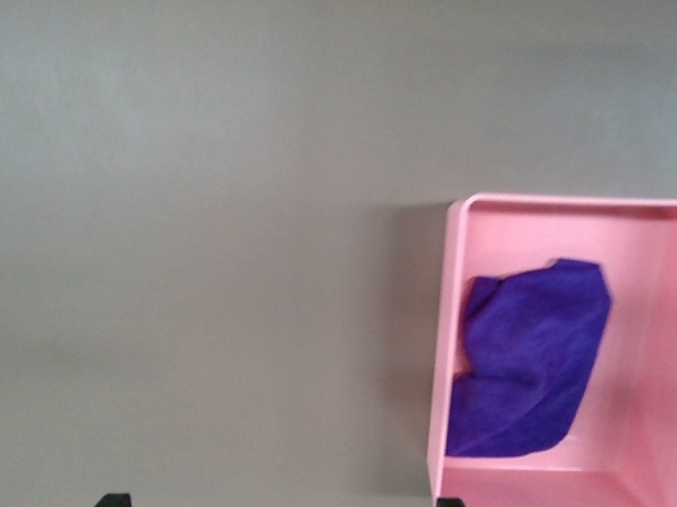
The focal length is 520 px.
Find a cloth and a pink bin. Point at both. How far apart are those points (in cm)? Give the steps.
Cloth: pixel (532, 358), depth: about 52.6 cm
Pink bin: pixel (443, 347), depth: about 50.3 cm
Gap in the image plane: about 9.8 cm
Depth gap = 52.6 - 50.3 = 2.3 cm
Distance = sqrt(gap in the image plane^2 + depth gap^2) = sqrt(9.8^2 + 2.3^2) = 10.1 cm
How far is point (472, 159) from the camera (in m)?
0.505
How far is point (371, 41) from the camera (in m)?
0.480
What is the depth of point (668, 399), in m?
0.514
